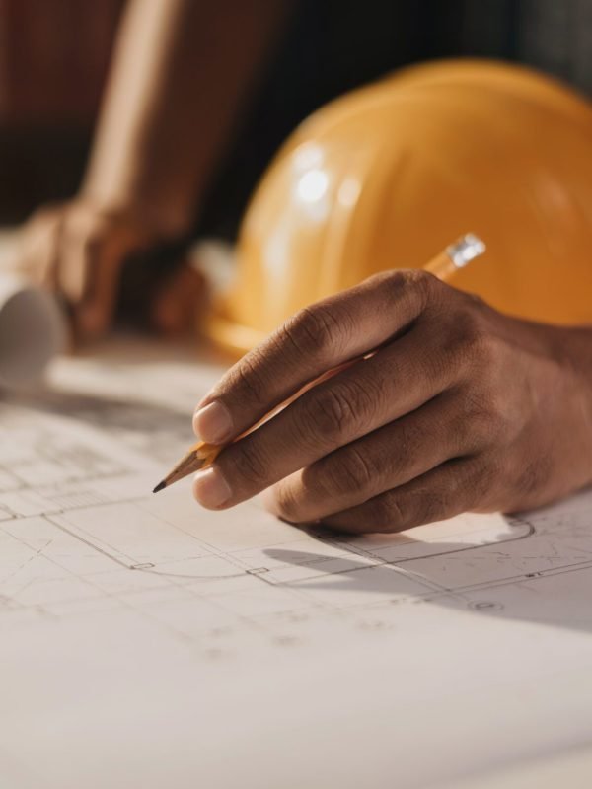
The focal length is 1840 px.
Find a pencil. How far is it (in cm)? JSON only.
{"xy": [433, 265], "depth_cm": 65.6}
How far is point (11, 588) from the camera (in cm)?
56.4
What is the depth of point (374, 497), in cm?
60.7
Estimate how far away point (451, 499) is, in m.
0.610
